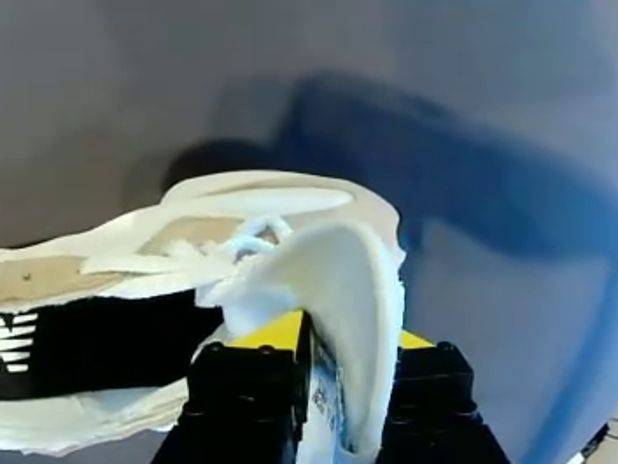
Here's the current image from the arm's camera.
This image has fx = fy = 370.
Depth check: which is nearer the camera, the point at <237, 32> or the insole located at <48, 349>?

The insole located at <48, 349>

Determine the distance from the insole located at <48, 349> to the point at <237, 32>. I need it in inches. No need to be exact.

8 inches

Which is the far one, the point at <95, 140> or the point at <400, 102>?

The point at <400, 102>

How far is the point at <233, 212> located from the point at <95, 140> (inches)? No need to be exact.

4 inches

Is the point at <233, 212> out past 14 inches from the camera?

No

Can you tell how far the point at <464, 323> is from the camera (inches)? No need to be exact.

10 inches

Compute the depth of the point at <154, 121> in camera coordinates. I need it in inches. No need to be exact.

7 inches

